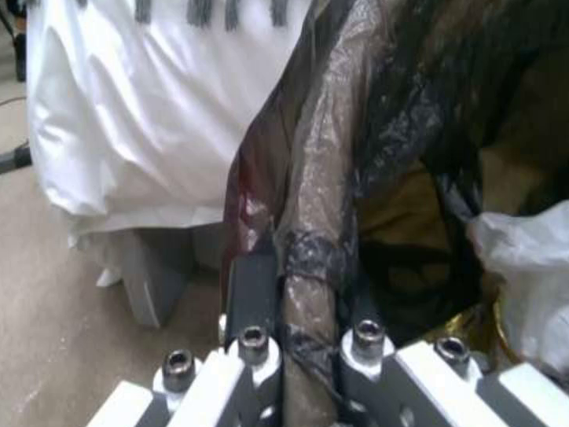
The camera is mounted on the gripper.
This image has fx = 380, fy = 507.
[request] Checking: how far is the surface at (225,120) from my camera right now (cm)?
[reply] Approximately 36.5 cm
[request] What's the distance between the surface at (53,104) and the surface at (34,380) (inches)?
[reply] Approximately 13.7 in
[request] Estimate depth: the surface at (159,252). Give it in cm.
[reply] Approximately 56.7 cm
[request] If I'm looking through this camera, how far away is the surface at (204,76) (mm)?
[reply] Approximately 355 mm
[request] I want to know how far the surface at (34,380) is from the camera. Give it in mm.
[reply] Approximately 551 mm
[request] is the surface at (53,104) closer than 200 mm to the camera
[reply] No
